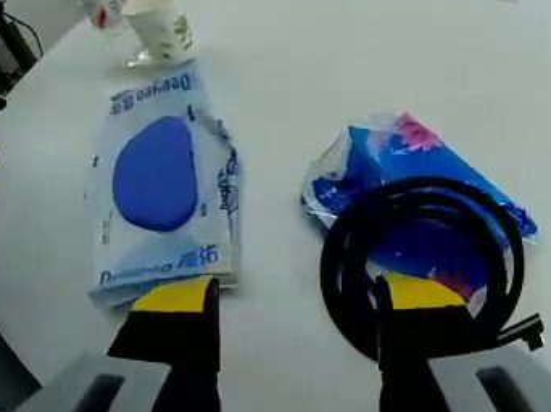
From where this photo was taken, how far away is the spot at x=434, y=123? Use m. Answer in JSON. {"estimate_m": 0.236}
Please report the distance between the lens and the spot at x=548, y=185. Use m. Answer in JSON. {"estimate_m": 0.187}
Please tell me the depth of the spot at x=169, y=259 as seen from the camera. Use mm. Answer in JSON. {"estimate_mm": 217}
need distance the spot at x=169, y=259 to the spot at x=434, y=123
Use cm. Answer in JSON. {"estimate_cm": 21.5}
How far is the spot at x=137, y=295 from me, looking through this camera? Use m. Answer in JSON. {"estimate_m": 0.205}
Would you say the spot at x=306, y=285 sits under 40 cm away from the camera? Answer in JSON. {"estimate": true}
